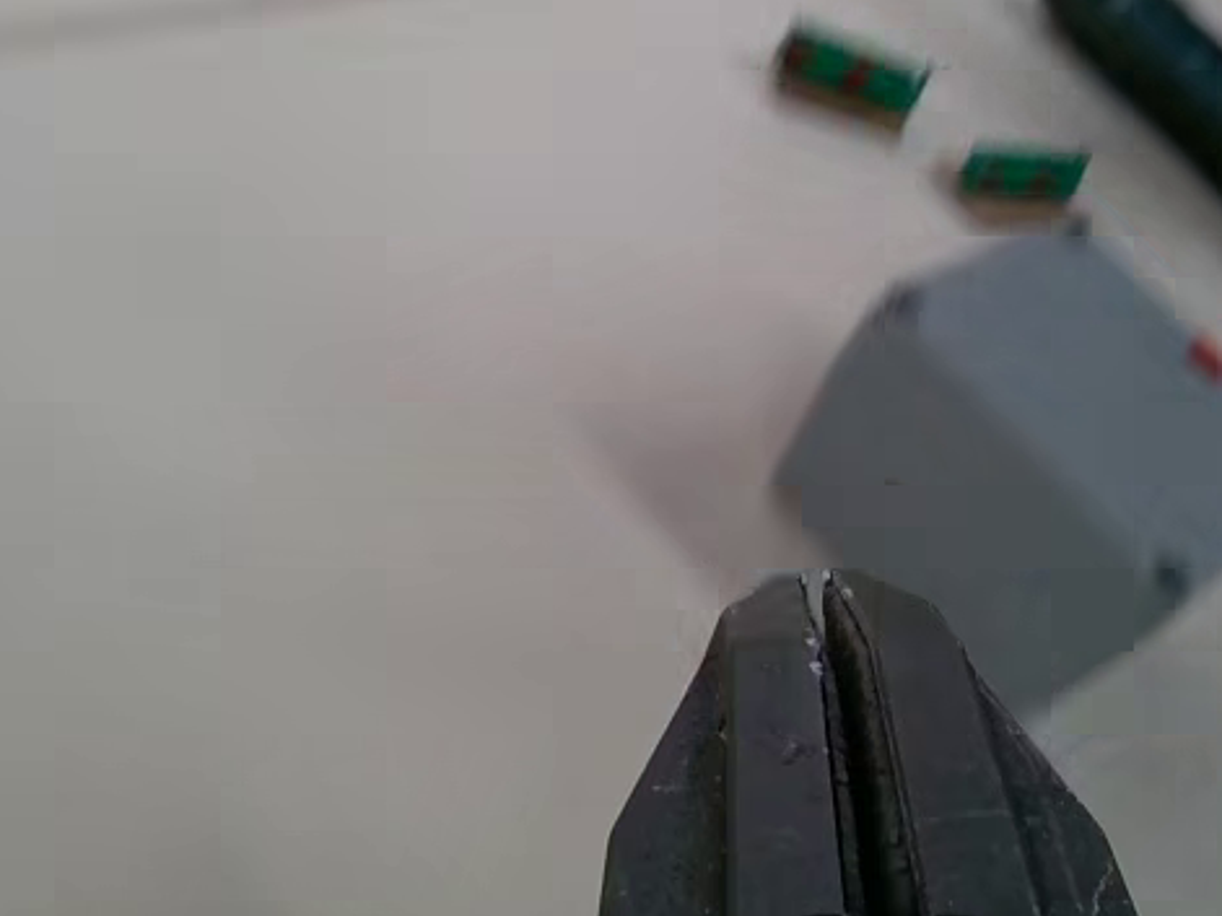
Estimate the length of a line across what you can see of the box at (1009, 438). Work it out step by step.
True size ≈ 7.3 cm
Endpoints: (873, 311), (1184, 601)
Size in pixels = √((1184 − 873)² + (601 − 311)²) = 425 px
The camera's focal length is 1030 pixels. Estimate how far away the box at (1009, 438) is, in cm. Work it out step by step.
Distance = focal length × true size / size in pixels = 1030 × 7.3 / 425 = 17.7 cm
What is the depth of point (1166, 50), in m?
0.384
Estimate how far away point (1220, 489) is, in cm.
18.8
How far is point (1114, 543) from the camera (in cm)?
17.1
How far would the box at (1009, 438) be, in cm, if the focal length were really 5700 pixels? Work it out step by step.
Distance = focal length × true size / size in pixels = 5700 × 7.3 / 425 = 97.9 cm
